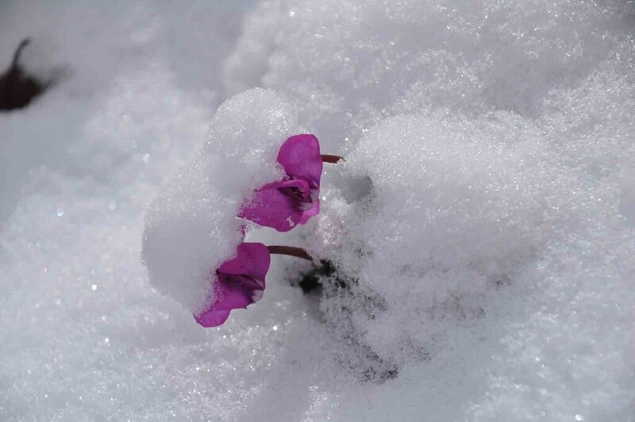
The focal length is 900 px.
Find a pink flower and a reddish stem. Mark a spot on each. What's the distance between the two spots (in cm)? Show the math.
Pink flower: at (290, 188), depth ≈ 17.4 cm
Reddish stem: at (290, 251), depth ≈ 18.9 cm
Offset in the image plane ≈ 1.3 cm
Depth offset = 18.9 - 17.4 = 1.5 cm
Total distance = √(offset in the image plane² + depth offset²) = √(1.3² + 1.5²) = 2.0 cm
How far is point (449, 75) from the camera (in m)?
0.199
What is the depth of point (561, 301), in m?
0.171
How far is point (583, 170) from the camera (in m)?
0.180
